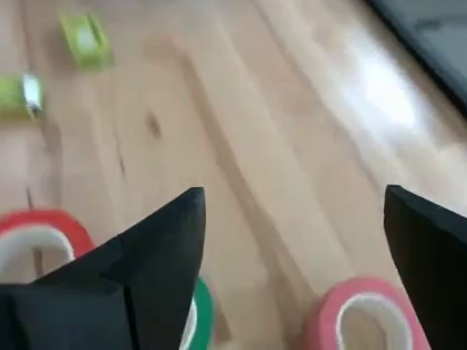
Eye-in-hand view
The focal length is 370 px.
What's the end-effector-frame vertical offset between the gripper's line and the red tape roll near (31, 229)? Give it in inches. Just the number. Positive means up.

-2

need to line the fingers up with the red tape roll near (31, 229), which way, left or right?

left

